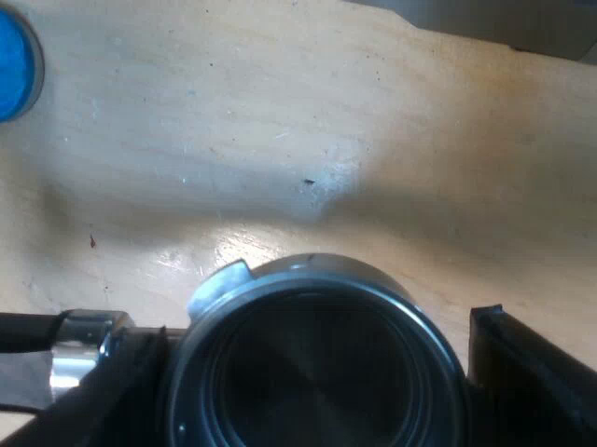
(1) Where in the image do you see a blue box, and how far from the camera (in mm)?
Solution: Not in this picture.
(2) What's nearer the camera in this picture, the spot at 54,170 or the metal basket near 312,382?
Solution: metal basket near 312,382
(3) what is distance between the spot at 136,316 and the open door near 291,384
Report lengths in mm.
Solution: No open door in this image.
(4) Depth reading at the spot at 70,20 (mm)?
Solution: 243
